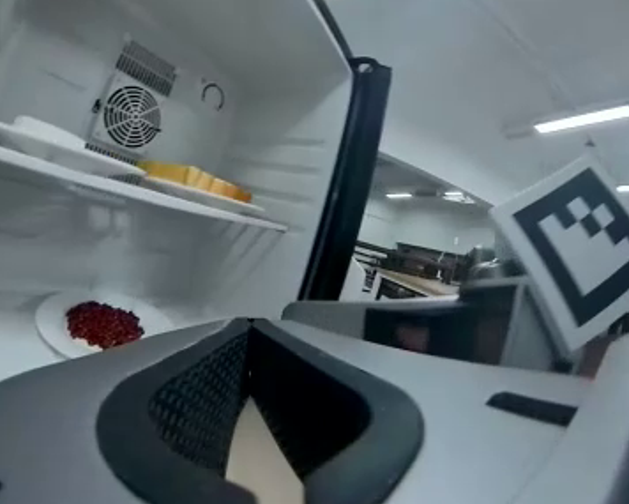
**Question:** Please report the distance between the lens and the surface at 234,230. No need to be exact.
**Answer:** 394 millimetres.

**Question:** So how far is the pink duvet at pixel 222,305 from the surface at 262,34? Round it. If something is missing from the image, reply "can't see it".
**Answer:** can't see it

